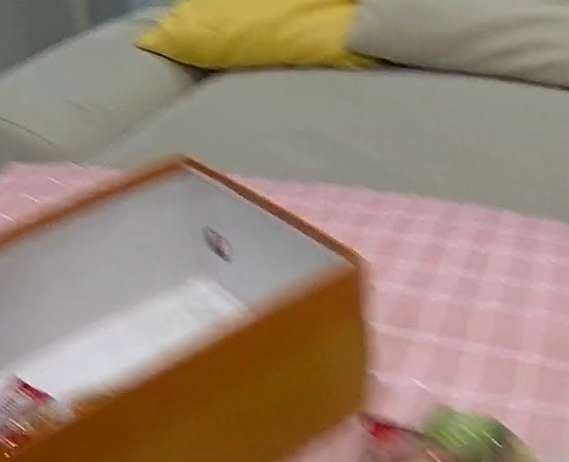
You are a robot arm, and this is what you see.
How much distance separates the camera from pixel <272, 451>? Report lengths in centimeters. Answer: 35.9 centimeters
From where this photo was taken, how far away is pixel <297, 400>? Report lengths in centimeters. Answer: 35.5 centimeters
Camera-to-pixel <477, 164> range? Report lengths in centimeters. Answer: 69.9 centimeters
